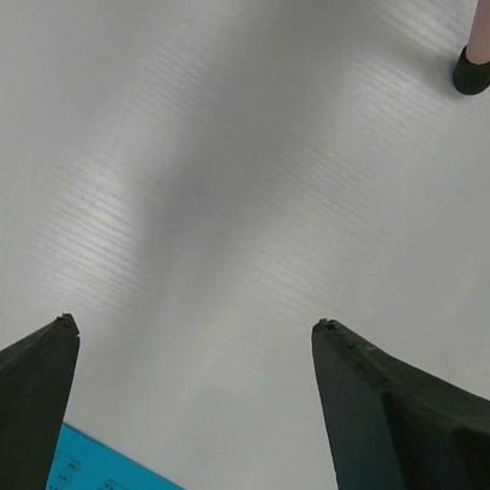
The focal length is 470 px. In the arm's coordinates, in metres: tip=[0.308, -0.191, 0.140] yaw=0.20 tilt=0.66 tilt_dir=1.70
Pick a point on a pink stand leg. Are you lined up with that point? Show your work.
Pink stand leg: pixel (476, 69)
Spot straight below the gripper: (195, 259)
Gap right in the image ≈ 0.141 m
Gap up in the image ≈ 0.099 m
Image right, in the arm's axes = (cos(yaw), sin(yaw)) = (cos(0.20), sin(0.20)) = (0.980, 0.199)
Image up, in the arm's axes = (-sin(yaw), cos(yaw)) = (-0.199, 0.980)
Move = gap right · image right + gap up · image up = 0.141 · (0.980, 0.199) + 0.099 · (-0.199, 0.980) = (0.118, 0.125) m
Target = tip + move = (0.308, -0.191) + (0.118, 0.125) = (0.426, -0.066) m
Length of the move = √(0.118² + 0.125²) = 0.172 m
Lined up (within 0.02 m)? 0.172 ≥ 0.02, so no
